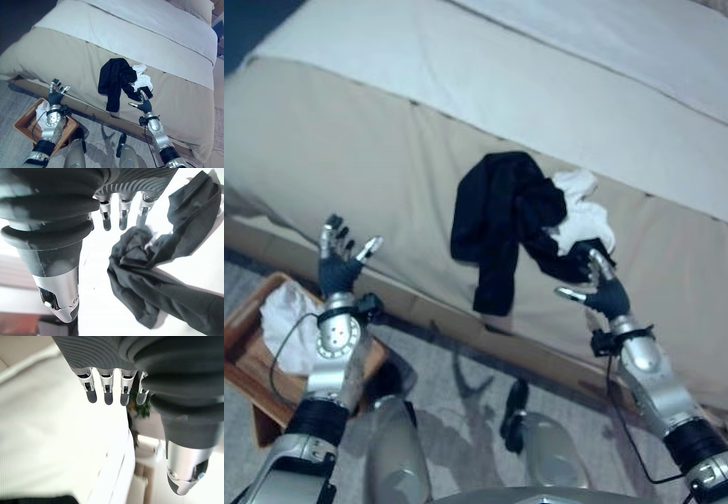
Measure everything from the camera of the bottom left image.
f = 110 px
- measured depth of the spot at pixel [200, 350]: 41 mm
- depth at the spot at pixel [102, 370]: 129 mm
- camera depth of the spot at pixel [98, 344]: 63 mm
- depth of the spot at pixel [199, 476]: 76 mm
